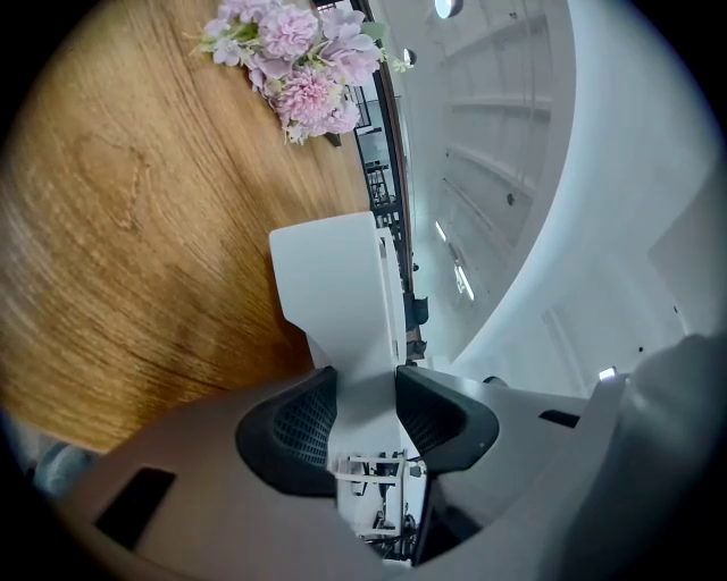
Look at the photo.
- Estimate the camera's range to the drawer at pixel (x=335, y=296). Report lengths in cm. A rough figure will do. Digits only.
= 9
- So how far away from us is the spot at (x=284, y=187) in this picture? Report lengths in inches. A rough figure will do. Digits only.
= 5
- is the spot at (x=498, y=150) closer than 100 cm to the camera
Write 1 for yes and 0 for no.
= 0
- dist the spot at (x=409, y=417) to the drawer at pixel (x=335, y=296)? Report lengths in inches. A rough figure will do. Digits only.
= 3
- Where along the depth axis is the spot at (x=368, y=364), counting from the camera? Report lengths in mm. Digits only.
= 95
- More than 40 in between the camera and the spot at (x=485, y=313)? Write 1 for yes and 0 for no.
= 1
